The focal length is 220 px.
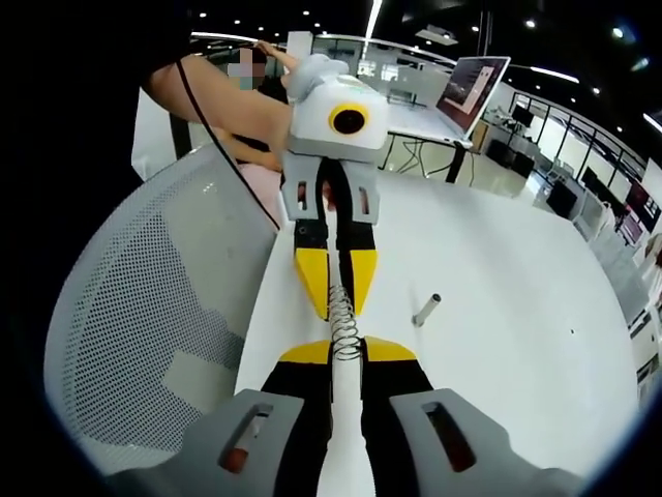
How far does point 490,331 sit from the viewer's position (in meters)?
0.244

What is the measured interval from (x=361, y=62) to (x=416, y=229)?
513.2 centimetres

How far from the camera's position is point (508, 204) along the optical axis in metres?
0.544

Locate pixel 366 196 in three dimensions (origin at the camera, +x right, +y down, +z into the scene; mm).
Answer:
(22, -40, 175)

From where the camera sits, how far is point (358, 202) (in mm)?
170

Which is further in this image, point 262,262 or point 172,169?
point 262,262

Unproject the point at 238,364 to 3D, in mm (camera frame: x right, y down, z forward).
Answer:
(-126, 149, 223)

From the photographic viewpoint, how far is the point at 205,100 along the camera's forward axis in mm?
193

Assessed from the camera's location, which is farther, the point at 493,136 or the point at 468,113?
the point at 493,136

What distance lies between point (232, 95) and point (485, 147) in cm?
492.4

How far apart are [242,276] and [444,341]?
27.3 cm

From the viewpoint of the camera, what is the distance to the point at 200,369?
17.3 centimetres

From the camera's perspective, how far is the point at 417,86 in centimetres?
362.7

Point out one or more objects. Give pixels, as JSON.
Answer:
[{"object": "spring", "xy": [341, 316]}]

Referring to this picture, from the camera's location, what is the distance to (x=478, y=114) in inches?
13.22

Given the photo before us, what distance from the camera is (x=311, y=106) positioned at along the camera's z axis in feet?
0.416

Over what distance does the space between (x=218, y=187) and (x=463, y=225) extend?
46.0 cm
